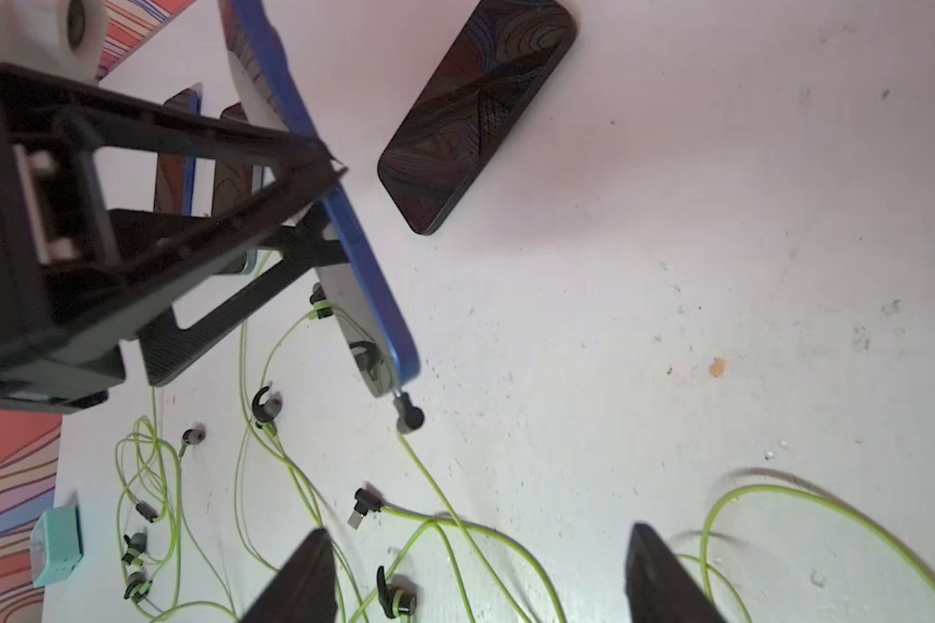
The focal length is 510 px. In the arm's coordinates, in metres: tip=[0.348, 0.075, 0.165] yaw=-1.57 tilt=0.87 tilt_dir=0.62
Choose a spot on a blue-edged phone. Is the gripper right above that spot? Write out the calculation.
Blue-edged phone: at (368, 316)
Spot straight below the gripper: (689, 459)
Error right in the picture: about -0.070 m
Error up in the picture: about 0.049 m
Picture right, in the arm's axes = (cos(yaw), sin(yaw)) = (cos(-1.57), sin(-1.57)) = (0.001, -1.000)
Picture up, in the arm's axes = (-sin(yaw), cos(yaw)) = (1.000, 0.001)
Move = error right * picture right + error up * picture up = -0.070 * (0.001, -1.000) + 0.049 * (1.000, 0.001) = (0.049, 0.070) m
New position = tip + move = (0.348, 0.075) + (0.049, 0.070) = (0.397, 0.145) m
Distance to move = sqrt(0.049^2 + 0.070^2) = 0.085 m
Lined up (within 0.02 m)? 0.085 >= 0.02, so no
